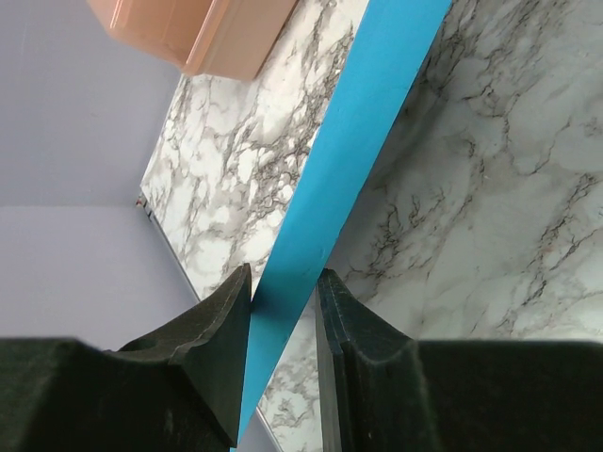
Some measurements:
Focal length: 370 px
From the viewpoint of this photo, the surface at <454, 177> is 372 mm away.
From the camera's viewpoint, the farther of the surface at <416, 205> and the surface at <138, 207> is the surface at <138, 207>.
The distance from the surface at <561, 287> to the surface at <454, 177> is 137 mm.
